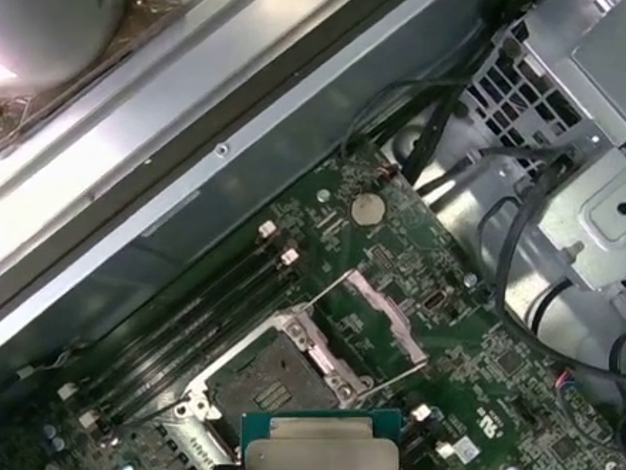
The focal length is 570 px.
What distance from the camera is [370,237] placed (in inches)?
13.42

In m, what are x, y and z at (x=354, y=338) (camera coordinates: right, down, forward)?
(0.025, 0.061, 0.332)

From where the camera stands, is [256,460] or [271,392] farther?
[271,392]

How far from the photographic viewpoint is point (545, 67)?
10.81 inches

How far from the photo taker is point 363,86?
10.39 inches

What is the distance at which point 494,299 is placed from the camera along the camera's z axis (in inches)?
13.26

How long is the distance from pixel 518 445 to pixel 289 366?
14.1cm

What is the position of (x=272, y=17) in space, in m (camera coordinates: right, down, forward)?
(-0.027, -0.143, 0.381)

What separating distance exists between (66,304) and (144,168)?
9.1cm

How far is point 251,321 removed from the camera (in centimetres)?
33.0

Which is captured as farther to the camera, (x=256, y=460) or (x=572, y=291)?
(x=572, y=291)

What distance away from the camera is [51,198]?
14.32 inches

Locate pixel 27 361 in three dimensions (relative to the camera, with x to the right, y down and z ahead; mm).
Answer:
(-146, 64, 279)

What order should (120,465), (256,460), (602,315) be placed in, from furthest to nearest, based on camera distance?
(602,315)
(120,465)
(256,460)

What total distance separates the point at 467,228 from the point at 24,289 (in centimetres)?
25.9

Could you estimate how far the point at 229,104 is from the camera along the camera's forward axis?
194 mm

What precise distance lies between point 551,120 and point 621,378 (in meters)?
0.15

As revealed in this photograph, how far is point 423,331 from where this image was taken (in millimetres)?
334

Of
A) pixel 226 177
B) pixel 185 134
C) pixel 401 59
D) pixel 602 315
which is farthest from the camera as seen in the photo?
pixel 602 315

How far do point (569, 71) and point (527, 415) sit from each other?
186mm

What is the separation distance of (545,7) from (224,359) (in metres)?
0.25

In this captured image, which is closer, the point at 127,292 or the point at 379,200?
the point at 127,292

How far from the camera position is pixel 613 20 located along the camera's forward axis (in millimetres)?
275
